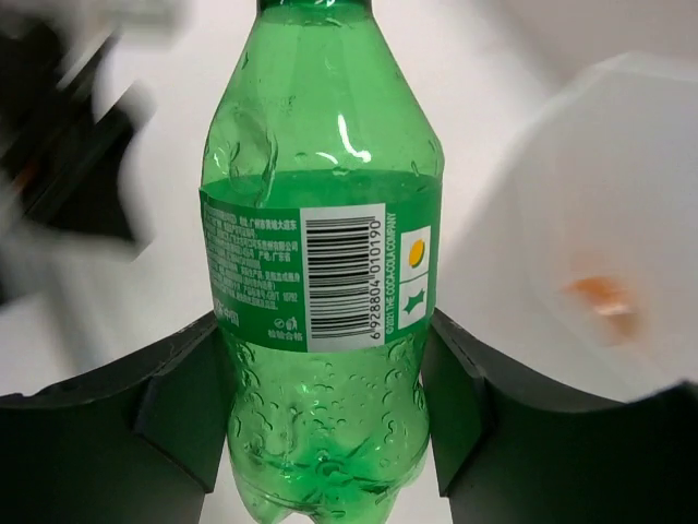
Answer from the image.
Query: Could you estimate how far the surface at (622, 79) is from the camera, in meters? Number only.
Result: 0.526
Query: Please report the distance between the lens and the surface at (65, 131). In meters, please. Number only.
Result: 0.241
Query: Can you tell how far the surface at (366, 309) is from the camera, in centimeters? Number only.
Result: 9.9
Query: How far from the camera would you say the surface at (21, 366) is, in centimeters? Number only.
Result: 40.6
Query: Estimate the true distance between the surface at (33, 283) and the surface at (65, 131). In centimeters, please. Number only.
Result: 27.1
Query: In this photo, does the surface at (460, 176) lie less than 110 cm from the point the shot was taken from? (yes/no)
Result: Yes.
